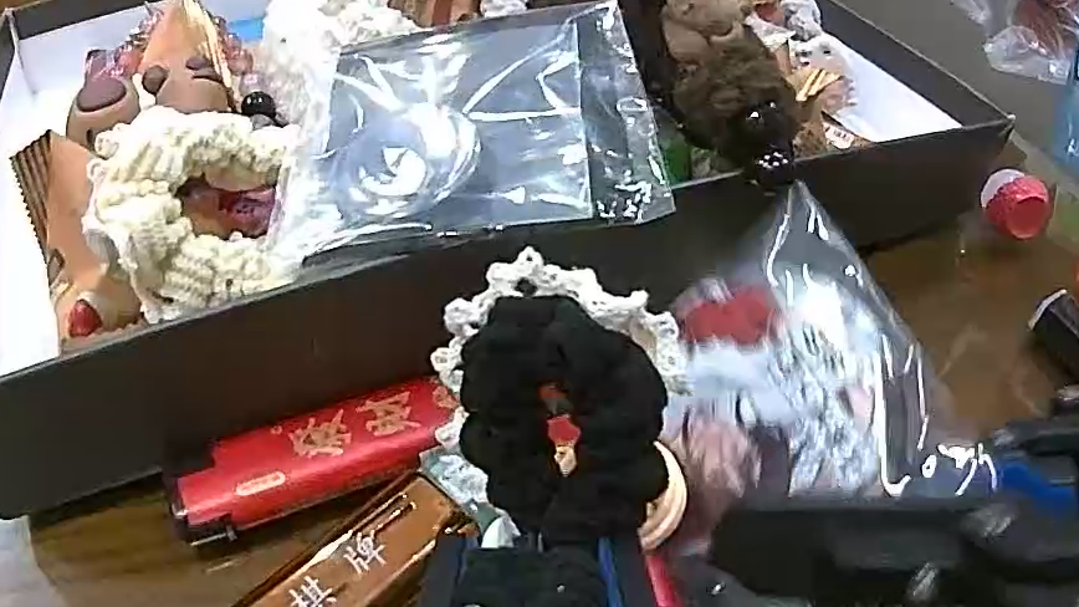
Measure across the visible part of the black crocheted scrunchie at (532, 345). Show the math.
Physical span ≈ 3.1 cm
Edge pixels: (465, 420), (660, 420)
Span in pixels = 660 - 465 = 195 px
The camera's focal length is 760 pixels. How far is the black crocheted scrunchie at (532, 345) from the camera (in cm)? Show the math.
Depth = focal length × physical span / span in pixels = 760 × 3.1 / 195 = 12.1 cm
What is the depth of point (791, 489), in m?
0.130
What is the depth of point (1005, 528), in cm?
8.6
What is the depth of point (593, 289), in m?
0.117
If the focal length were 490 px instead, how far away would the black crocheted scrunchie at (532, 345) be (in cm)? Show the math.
Depth = focal length × physical span / span in pixels = 490 × 3.1 / 195 = 7.8 cm
